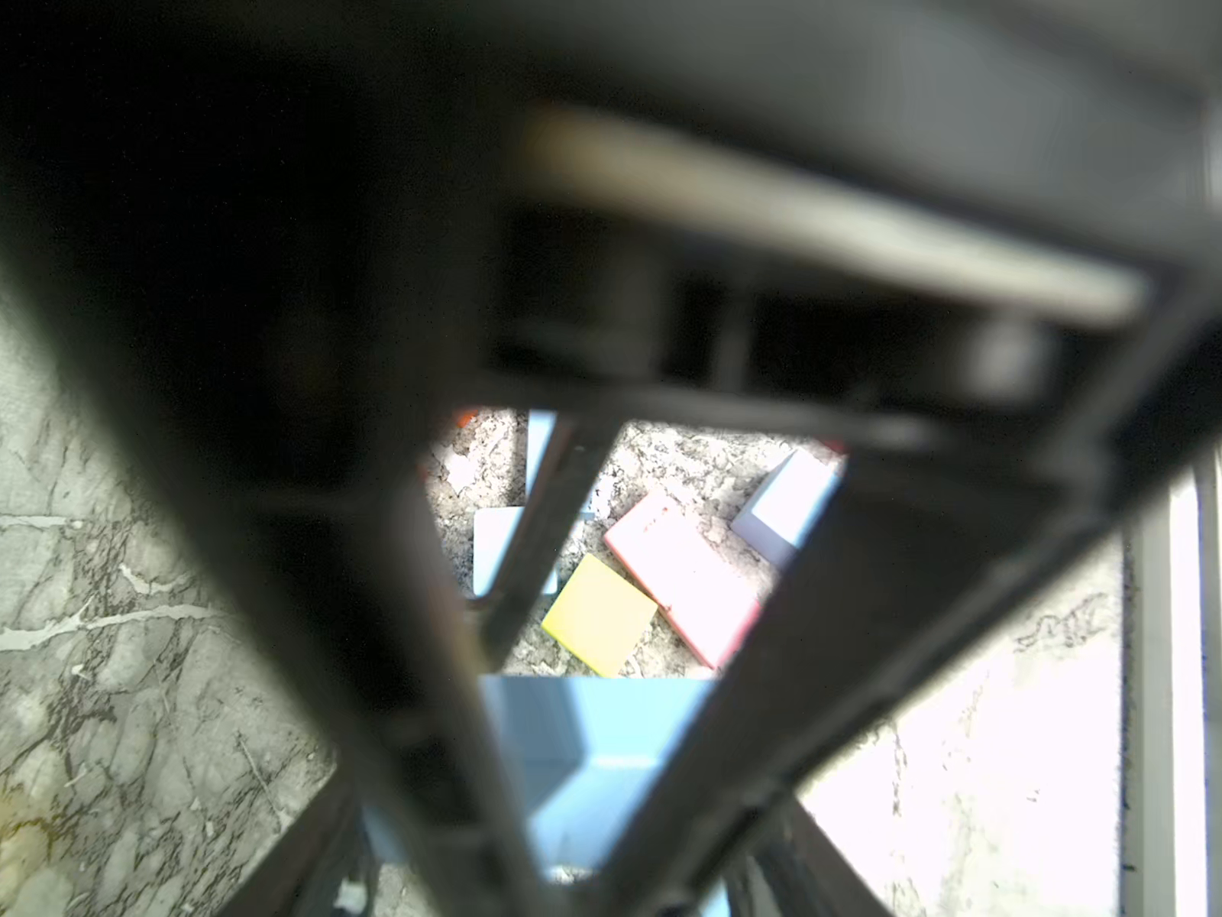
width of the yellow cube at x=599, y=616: 3.0 cm
